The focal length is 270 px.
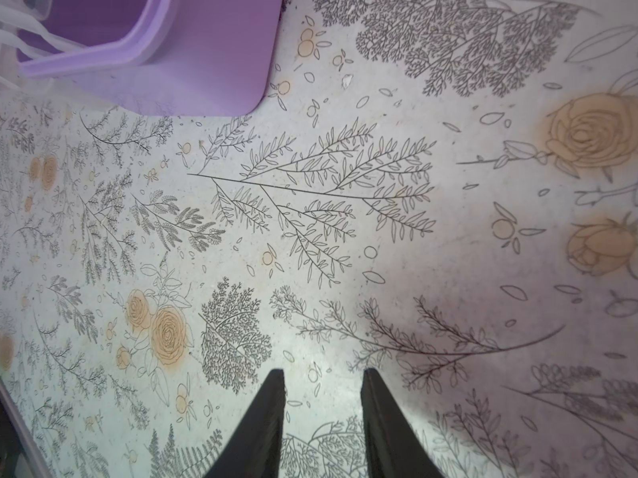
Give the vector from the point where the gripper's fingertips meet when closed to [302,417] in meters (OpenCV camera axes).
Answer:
(-0.009, 0.039, 0.047)

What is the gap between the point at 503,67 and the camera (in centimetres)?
11.0

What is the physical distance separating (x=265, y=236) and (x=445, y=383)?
0.11 m

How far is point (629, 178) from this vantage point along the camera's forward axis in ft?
0.30

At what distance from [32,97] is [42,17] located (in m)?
0.30

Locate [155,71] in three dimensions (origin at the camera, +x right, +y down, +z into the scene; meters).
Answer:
(-0.075, -0.072, 0.122)

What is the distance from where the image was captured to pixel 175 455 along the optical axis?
0.18 meters

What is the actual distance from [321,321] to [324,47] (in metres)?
0.14

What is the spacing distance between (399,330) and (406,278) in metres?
0.02

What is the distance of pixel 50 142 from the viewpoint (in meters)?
0.31

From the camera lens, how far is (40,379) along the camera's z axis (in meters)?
0.28

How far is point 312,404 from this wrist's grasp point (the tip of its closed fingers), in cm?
5.5

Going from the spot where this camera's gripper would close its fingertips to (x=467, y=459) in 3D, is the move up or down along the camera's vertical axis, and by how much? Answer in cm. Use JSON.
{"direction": "down", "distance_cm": 3.4}

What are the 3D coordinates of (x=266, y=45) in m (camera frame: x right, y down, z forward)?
(-0.031, -0.108, 0.157)

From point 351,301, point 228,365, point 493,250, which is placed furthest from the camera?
point 228,365

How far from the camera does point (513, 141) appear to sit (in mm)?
107

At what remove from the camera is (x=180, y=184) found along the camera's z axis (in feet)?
0.66

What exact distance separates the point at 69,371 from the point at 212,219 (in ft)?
0.71

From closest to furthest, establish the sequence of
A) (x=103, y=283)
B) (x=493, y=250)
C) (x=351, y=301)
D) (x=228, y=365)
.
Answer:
(x=493, y=250) → (x=351, y=301) → (x=228, y=365) → (x=103, y=283)

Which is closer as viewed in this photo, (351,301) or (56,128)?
(351,301)

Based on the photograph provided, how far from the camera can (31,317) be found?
298 millimetres

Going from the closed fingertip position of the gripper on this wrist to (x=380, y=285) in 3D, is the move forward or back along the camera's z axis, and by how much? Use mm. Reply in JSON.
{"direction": "forward", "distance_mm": 33}

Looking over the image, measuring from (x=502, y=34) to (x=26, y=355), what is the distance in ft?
1.58

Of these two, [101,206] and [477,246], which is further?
[101,206]

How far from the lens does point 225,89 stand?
0.479 feet

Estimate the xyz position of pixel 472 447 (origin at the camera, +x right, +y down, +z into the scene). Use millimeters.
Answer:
(61, 78, 107)

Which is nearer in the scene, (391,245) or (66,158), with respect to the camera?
(391,245)
